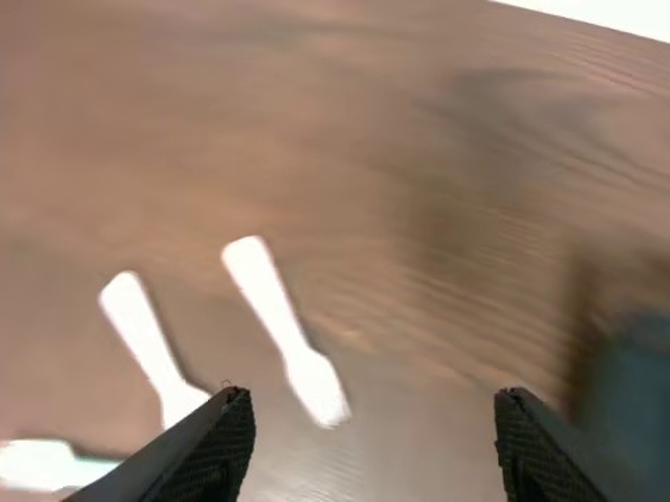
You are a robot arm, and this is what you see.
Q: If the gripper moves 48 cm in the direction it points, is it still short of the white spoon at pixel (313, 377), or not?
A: No.
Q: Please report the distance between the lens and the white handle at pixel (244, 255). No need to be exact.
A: 37 cm.
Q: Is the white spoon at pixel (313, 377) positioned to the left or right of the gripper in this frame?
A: Left.
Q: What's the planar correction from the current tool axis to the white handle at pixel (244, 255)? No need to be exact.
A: Left 10 cm / down 9 cm.
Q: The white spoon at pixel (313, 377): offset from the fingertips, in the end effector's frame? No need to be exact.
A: Left 4 cm / down 16 cm / forward 19 cm.
